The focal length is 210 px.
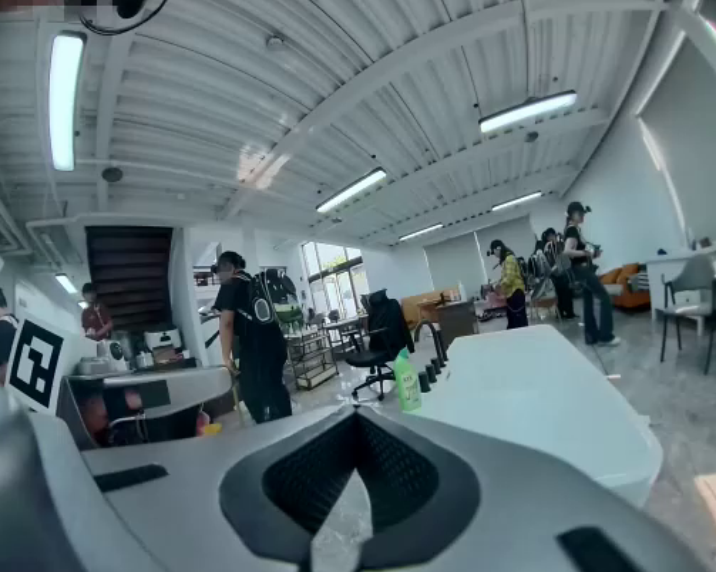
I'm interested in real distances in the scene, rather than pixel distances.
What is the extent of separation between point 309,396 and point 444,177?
407.3cm

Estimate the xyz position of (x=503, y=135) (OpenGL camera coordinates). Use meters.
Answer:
(1.997, 2.117, -2.334)

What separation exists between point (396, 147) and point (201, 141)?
2.250 metres

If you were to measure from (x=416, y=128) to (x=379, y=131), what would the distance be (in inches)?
17.81

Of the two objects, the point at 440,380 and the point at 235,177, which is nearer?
the point at 440,380

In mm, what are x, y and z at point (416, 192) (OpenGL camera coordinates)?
(1109, 1791, -3890)

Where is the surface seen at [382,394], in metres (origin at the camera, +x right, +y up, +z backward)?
(0.254, -1.126, -2.045)

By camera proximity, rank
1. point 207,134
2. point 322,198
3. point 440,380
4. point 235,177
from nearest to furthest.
point 440,380, point 207,134, point 235,177, point 322,198

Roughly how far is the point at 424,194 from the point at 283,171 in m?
2.699

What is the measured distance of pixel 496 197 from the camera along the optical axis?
4128 mm

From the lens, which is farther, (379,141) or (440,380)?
(379,141)

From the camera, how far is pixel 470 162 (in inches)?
108.51

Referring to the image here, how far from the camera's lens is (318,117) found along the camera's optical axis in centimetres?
169.5

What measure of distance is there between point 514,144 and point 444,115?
3.838ft

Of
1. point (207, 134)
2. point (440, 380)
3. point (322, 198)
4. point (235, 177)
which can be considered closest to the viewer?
point (440, 380)

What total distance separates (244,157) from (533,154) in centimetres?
435.2

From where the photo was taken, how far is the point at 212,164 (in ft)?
6.610

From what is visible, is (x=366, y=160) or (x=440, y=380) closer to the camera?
(x=440, y=380)

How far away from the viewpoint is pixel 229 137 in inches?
69.03

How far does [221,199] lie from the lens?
2703 millimetres

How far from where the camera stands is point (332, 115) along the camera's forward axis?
5.410ft

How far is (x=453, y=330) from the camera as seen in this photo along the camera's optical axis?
282.5cm

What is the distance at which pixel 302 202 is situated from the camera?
131.92 inches
